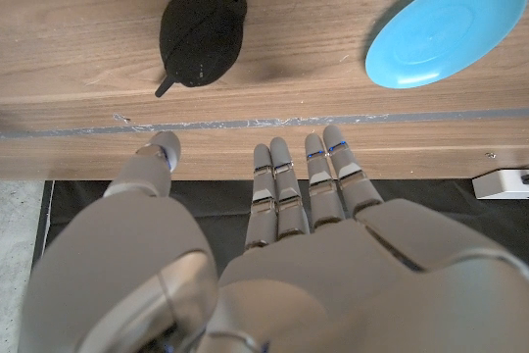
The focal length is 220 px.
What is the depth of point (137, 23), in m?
0.175
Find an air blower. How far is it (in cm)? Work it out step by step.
Location: (202, 39)
Opposite edges: (160, 46), (239, 51)
Apparent size = √((239 − 160)² + (51 − 46)²) = 79 px
Real size ≈ 5.3 cm
Distance = focal length × real size / apparent size = 220 × 5.3 / 79 = 14.8 cm
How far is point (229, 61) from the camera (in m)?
0.155
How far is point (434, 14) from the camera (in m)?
0.158
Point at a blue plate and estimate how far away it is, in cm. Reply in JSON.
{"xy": [439, 36], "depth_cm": 17.4}
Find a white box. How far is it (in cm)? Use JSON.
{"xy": [500, 184], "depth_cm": 42.9}
